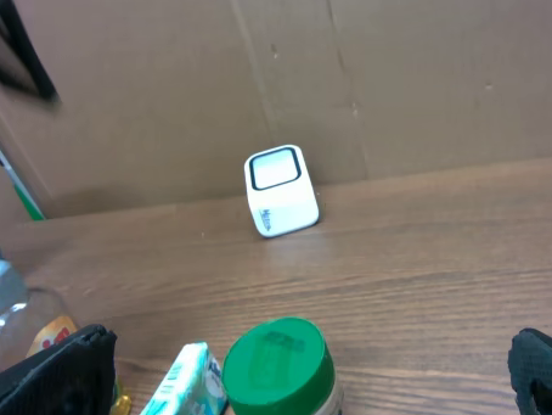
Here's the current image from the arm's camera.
To bring the pale green packet at (189, 397) to the middle of the view, should the image content be dragged left or right? right
If the pale green packet at (189, 397) were pushed sideways toward the image's nearest edge, would it go right or left? left
